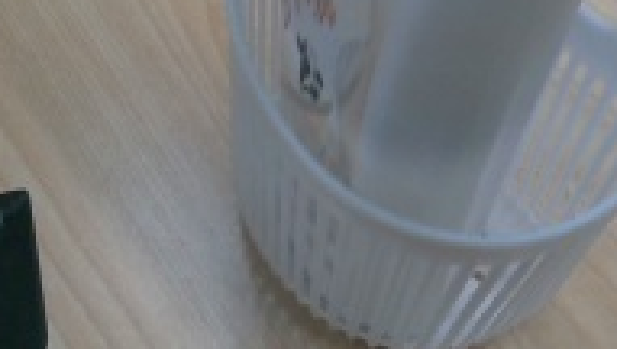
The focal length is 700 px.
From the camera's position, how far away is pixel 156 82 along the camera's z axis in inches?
11.63

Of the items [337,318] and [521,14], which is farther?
[337,318]

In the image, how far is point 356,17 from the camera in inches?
5.56

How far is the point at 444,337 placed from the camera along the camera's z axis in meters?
0.211

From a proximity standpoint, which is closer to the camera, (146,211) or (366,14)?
(366,14)

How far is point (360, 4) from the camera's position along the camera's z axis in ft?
0.455

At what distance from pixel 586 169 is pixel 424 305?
2.56 inches

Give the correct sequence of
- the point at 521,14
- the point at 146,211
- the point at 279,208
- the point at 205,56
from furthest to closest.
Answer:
the point at 205,56 → the point at 146,211 → the point at 279,208 → the point at 521,14

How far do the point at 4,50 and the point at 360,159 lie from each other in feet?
0.673

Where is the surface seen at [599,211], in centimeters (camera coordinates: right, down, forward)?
(6.4, 0.8, 15.3)

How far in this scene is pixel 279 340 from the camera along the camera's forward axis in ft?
0.754

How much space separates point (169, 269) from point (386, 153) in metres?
0.114

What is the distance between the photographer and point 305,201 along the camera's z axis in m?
0.173

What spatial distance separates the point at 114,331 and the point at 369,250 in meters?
0.105

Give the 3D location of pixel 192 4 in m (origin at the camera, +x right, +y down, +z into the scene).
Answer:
(-0.054, -0.079, 0.326)

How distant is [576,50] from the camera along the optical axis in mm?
194

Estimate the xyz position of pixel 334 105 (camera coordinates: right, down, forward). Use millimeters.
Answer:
(6, -16, 166)

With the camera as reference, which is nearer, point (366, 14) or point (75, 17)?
point (366, 14)

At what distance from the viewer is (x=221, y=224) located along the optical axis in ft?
0.840

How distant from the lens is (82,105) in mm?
287

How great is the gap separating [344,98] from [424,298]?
0.060m

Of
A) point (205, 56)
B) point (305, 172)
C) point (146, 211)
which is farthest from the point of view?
point (205, 56)

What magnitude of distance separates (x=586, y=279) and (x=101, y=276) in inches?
6.68
